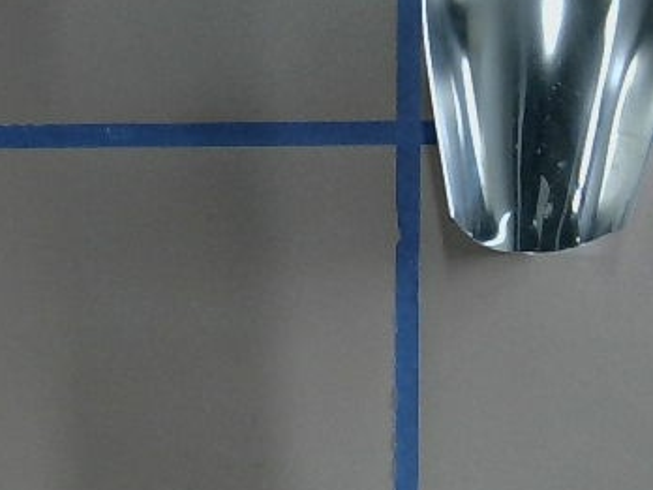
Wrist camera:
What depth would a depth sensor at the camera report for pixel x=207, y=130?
36.8 cm
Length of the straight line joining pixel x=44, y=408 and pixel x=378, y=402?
14.3 cm
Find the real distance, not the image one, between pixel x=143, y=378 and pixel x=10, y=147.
11.4 cm
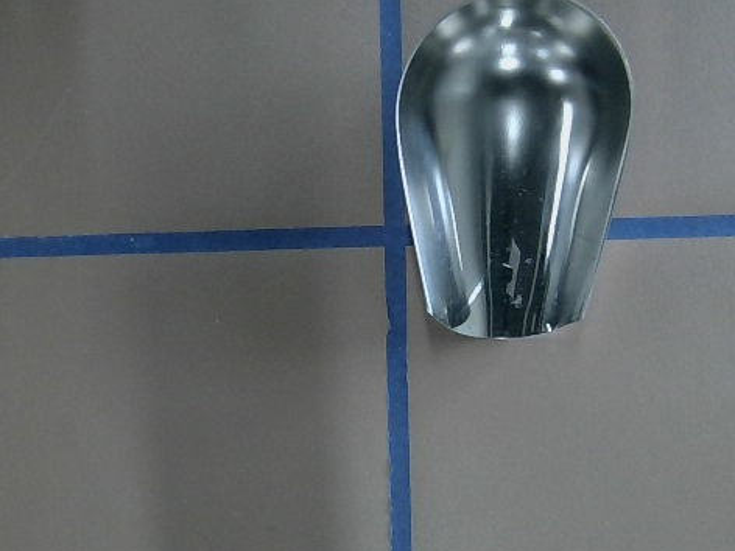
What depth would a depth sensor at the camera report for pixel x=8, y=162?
35.6 cm
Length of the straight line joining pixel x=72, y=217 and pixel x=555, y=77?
23.3 cm
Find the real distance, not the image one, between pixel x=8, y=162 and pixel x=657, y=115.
31.0 cm
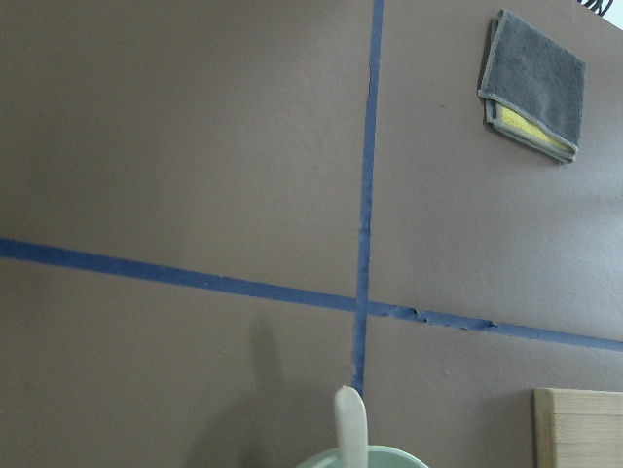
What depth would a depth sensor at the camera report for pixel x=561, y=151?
45.7 cm
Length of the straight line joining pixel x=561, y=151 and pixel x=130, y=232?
41.4 cm
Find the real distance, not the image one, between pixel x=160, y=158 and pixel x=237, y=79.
8.2 cm
